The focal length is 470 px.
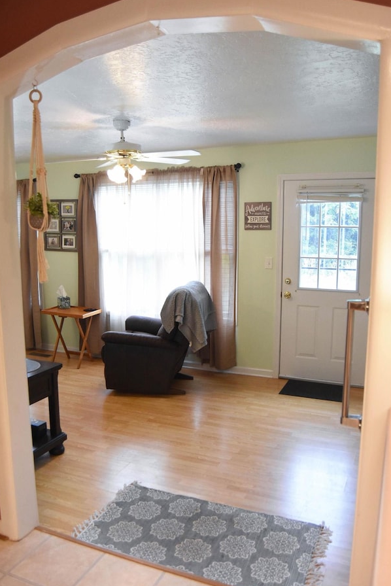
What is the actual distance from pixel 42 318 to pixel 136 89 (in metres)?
3.99

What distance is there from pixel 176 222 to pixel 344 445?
287cm

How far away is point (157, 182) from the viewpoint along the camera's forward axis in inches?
204

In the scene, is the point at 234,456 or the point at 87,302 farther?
the point at 87,302

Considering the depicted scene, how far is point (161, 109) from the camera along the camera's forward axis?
10.9 feet

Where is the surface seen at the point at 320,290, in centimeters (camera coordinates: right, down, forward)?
(125, -3, 468)

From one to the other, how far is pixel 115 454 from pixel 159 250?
2.56m

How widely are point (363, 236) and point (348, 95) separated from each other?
5.81ft

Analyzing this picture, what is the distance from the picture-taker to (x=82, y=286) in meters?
5.73

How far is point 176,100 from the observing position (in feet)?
10.2

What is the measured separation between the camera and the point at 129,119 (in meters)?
3.60

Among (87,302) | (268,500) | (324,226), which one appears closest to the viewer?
(268,500)

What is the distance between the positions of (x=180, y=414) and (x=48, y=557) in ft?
6.77

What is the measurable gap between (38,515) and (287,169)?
369 cm

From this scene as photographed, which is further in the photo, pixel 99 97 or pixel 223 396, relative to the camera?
pixel 223 396

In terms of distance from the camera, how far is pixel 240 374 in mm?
5064

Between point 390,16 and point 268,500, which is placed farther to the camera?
point 268,500

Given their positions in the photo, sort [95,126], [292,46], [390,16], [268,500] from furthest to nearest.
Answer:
[95,126] → [268,500] → [292,46] → [390,16]

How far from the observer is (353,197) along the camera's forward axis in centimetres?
446

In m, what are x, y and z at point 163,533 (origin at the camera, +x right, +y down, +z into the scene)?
(-0.17, 1.26, 2.44)

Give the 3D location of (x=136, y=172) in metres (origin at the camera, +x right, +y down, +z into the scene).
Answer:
(-0.44, -0.91, 3.57)

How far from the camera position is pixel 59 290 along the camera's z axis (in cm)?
561

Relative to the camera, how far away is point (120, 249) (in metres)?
5.52
